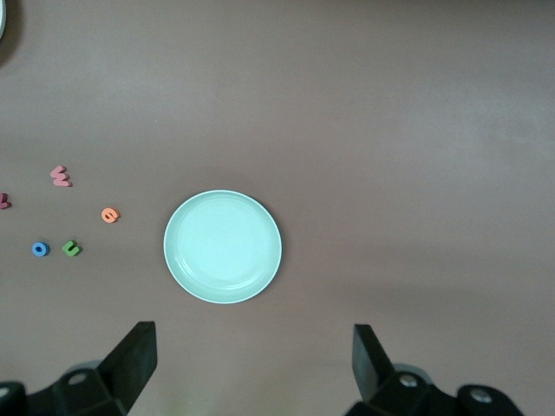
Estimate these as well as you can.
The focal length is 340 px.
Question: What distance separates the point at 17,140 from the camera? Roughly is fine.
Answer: I'd estimate 22 in.

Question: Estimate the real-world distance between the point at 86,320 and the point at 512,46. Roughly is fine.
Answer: It comes to 34 in.

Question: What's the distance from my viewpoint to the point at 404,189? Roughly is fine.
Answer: About 22 in.

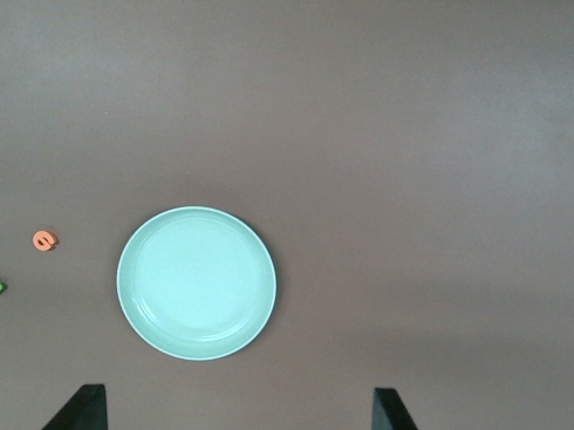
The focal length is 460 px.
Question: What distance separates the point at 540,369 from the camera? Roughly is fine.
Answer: I'd estimate 24 in.

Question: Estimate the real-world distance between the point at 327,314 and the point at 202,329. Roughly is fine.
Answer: It comes to 6 in.

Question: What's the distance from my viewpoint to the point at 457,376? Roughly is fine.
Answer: About 24 in.

